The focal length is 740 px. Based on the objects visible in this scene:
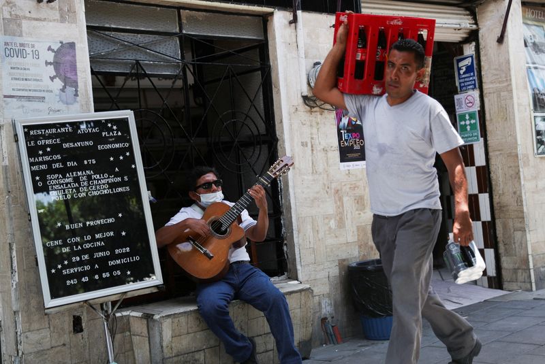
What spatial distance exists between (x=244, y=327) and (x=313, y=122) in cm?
200

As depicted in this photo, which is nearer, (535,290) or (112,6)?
(112,6)

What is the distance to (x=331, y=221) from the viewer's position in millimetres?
6457

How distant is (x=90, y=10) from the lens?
17.8ft

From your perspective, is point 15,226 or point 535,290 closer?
point 15,226

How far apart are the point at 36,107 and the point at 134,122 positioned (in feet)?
2.15

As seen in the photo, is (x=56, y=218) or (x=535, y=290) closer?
(x=56, y=218)

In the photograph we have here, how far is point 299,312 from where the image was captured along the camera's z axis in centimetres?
567

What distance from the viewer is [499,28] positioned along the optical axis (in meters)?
8.02

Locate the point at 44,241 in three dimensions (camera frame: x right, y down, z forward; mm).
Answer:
(-1355, 352, 4375)

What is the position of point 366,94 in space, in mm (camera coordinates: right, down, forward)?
(548, -510, 4270)

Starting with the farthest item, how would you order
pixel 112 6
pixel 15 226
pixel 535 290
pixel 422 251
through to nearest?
pixel 535 290
pixel 112 6
pixel 15 226
pixel 422 251

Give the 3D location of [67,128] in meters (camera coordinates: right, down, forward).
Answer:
(-1.28, -0.33, 4.58)

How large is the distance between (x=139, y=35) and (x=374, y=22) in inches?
84.7

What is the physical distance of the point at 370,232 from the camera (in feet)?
21.9

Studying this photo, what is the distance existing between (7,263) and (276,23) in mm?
3016

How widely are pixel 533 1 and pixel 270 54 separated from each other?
3.82 m

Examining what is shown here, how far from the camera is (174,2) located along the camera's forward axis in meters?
5.75

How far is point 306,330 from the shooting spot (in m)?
5.69

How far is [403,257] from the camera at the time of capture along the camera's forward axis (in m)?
3.92

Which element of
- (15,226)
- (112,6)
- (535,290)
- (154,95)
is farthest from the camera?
(535,290)

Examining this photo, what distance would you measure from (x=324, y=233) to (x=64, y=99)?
8.39ft

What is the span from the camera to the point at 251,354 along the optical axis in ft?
16.4
